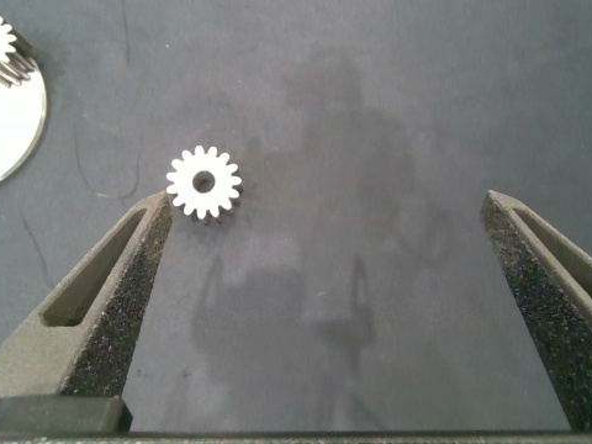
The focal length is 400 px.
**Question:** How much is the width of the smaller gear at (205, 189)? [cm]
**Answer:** 5 cm

